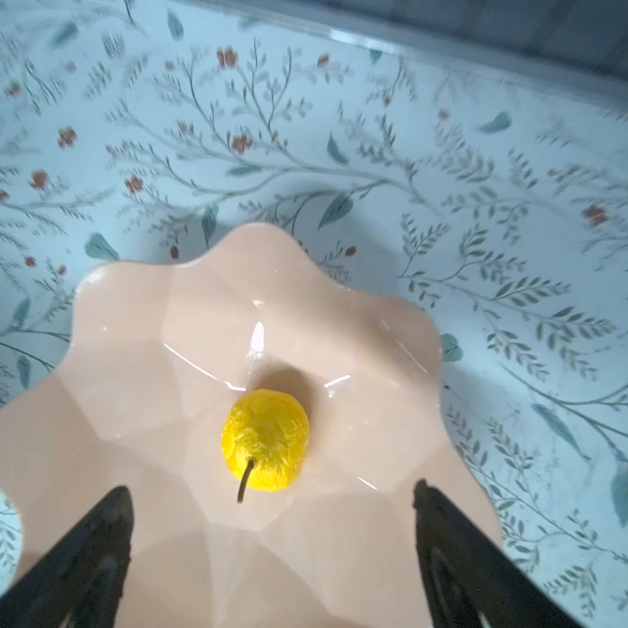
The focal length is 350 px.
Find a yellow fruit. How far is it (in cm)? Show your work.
Location: (264, 435)
Edge pixels: (223, 430), (306, 450)
Size in the image = √((306 - 223)² + (450 - 430)²) = 85 px
Actual size ≈ 4.8 cm
Depth = focal length × actual size / size in the image = 350 × 4.8 / 85 = 19.8 cm
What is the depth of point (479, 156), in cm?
26.0
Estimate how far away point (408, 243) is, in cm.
25.3
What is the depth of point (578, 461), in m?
0.219
